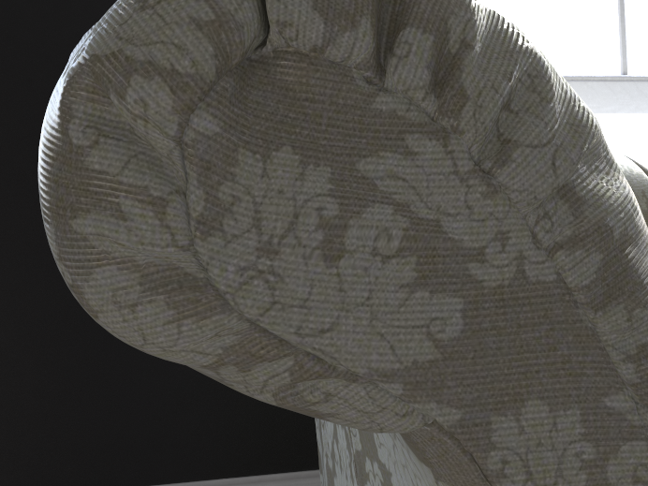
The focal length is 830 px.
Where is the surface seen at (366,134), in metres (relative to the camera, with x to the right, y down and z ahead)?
(0.02, -0.05, 0.37)

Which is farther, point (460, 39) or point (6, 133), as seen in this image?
point (6, 133)

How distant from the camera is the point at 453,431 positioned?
0.37 m

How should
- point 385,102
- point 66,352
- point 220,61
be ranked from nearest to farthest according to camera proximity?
point 220,61 → point 385,102 → point 66,352

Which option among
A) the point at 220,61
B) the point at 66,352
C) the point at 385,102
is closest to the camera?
the point at 220,61

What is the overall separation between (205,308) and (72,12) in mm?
1802

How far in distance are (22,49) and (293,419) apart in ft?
3.50

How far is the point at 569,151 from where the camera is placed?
38 cm

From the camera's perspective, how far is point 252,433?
1989 millimetres

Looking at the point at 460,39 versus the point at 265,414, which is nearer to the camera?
the point at 460,39

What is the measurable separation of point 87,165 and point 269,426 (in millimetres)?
1713

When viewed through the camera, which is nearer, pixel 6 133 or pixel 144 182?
pixel 144 182

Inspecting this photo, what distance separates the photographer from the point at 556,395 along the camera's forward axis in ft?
1.22

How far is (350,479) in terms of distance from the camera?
68 centimetres

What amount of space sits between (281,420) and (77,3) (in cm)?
109

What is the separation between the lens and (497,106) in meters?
0.37

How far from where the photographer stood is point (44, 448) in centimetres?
190

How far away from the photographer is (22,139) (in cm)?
194

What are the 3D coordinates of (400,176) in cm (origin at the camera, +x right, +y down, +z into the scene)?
(3, -3, 37)

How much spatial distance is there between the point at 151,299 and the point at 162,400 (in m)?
1.67

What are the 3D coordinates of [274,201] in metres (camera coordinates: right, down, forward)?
(-0.02, -0.02, 0.36)

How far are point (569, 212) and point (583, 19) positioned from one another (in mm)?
1962

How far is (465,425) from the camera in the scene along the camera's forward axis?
369 mm
